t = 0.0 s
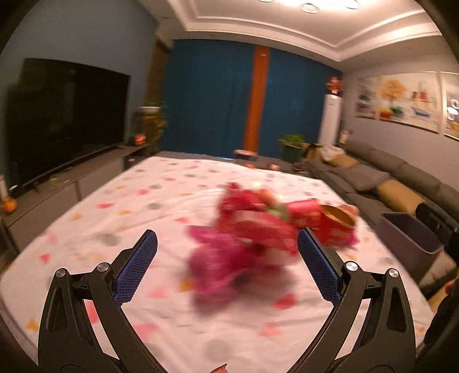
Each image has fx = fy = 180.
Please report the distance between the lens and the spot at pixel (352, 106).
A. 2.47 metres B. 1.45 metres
A
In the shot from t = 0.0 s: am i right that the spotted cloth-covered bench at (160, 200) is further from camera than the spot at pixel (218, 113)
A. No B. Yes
A
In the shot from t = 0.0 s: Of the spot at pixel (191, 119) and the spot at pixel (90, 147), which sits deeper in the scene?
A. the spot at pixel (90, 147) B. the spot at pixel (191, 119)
B
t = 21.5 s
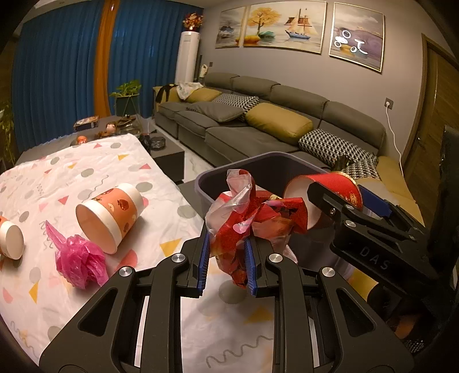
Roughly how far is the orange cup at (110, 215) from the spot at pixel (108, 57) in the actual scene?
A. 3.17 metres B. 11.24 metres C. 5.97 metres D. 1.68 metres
A
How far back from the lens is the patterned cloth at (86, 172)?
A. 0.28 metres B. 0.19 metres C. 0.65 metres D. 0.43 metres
A
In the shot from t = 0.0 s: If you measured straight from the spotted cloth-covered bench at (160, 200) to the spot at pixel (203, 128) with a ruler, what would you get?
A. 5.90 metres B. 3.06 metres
B
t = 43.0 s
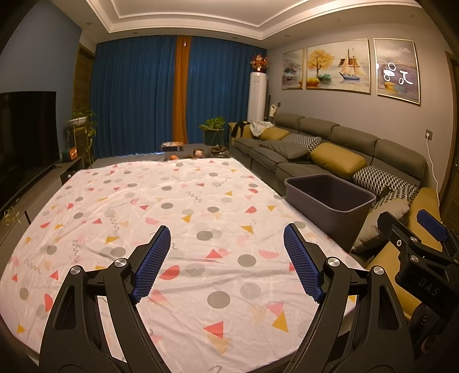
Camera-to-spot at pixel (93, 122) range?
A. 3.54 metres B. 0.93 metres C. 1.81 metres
C
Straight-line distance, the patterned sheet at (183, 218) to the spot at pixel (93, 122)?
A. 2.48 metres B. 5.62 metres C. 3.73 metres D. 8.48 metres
A
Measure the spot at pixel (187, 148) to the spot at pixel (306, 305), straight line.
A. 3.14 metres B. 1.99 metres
B
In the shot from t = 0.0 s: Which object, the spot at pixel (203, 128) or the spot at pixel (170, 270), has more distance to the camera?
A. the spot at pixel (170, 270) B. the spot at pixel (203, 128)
B
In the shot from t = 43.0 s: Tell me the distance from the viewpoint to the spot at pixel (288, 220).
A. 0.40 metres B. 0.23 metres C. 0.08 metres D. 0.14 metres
A
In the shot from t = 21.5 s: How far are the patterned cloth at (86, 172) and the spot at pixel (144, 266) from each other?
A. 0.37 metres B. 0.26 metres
B
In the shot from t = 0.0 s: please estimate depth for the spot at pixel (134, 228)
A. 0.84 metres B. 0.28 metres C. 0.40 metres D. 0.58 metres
B
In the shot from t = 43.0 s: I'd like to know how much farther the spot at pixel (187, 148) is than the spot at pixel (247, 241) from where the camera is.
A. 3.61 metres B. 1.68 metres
B
